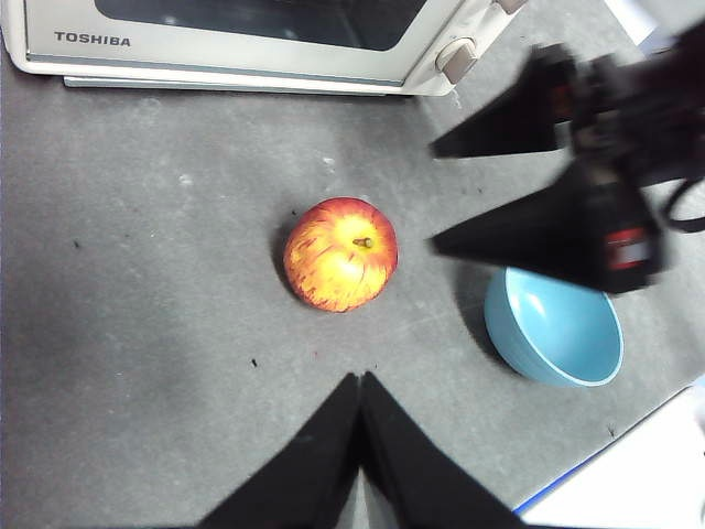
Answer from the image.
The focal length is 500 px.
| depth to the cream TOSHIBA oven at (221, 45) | 341 millimeters |
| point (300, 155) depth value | 413 millimeters |
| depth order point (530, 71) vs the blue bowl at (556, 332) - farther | the blue bowl at (556, 332) |
